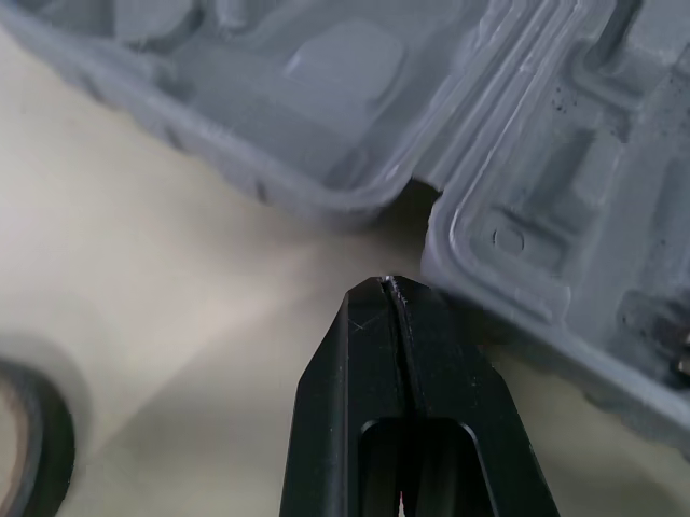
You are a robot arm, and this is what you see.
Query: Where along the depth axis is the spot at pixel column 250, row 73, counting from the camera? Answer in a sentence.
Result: Relative to the camera, the spot at pixel column 250, row 73 sits at a depth of 0.11 meters.
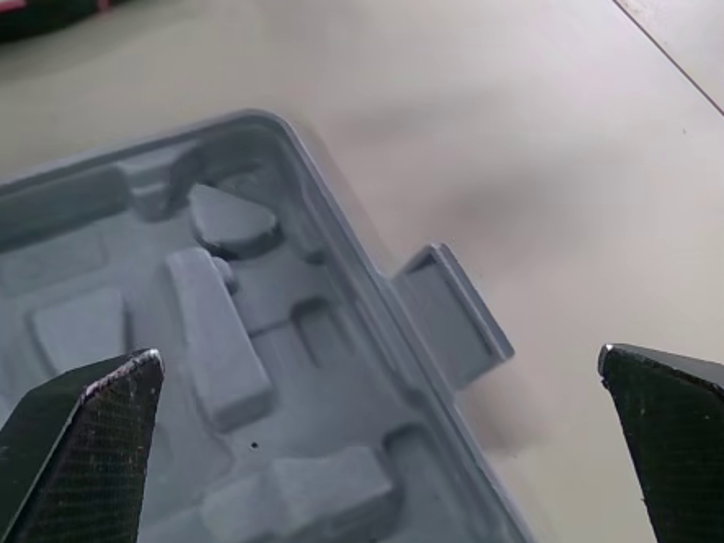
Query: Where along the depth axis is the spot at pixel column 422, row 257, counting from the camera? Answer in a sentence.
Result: Relative to the camera, the spot at pixel column 422, row 257 sits at a depth of 0.19 meters.
